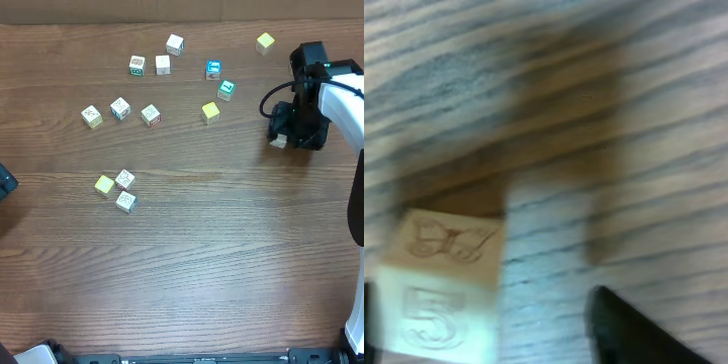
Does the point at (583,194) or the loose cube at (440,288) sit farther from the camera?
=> point at (583,194)
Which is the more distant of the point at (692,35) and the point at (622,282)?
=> point at (622,282)
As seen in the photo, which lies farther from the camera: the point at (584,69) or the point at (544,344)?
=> point at (544,344)
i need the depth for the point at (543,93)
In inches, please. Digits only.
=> 3.5
